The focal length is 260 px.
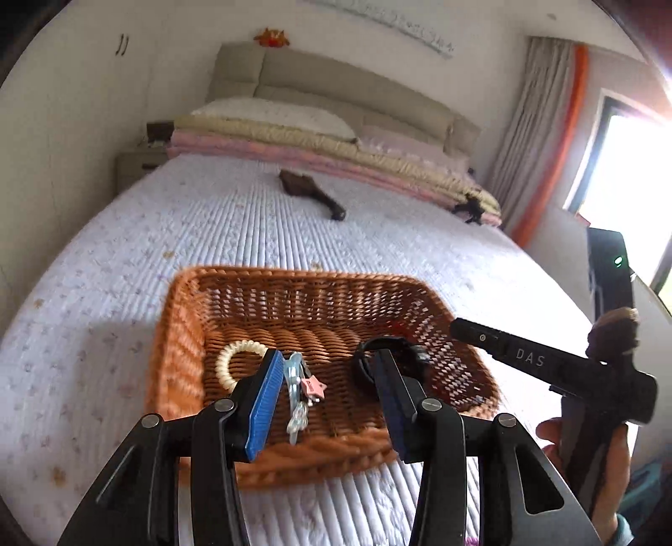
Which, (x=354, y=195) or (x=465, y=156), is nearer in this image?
(x=354, y=195)

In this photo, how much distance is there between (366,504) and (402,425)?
147mm

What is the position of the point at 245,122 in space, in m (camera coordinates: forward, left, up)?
(0.808, 0.328, 0.635)

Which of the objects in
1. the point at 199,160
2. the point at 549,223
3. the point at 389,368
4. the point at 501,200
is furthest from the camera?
the point at 501,200

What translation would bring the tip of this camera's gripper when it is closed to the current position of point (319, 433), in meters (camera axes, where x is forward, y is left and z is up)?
(0.056, 0.009, -0.083)

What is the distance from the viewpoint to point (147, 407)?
111 millimetres

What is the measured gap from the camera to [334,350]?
0.830 feet

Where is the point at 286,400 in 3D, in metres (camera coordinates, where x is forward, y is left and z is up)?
(0.198, 0.036, -0.093)

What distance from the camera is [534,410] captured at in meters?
0.265

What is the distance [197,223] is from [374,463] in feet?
1.423

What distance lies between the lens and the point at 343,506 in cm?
14.6

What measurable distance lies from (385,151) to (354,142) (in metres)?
0.143

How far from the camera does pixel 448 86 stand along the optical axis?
1.351 metres

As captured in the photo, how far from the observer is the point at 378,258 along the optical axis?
1.563ft

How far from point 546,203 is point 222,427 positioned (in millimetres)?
2242

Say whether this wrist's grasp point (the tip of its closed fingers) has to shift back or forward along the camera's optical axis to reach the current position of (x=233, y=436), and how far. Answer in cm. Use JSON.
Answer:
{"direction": "back", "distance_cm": 6.4}

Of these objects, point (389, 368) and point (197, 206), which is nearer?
point (389, 368)

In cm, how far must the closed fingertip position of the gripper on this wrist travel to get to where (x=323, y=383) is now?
10.4

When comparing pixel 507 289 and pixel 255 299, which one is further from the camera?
pixel 507 289

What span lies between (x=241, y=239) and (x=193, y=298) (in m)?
0.202

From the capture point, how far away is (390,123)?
1388 mm

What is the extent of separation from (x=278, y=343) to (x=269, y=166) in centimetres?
76.4

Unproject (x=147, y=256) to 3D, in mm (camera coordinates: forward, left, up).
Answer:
(297, 257, 44)

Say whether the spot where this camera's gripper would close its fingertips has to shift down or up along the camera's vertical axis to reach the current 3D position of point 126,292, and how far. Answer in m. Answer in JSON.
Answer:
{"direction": "up", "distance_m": 0.029}

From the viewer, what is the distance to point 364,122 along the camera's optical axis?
53.30 inches

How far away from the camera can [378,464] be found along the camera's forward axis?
0.430 ft

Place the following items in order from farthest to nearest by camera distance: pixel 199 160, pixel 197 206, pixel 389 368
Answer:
pixel 199 160 → pixel 197 206 → pixel 389 368
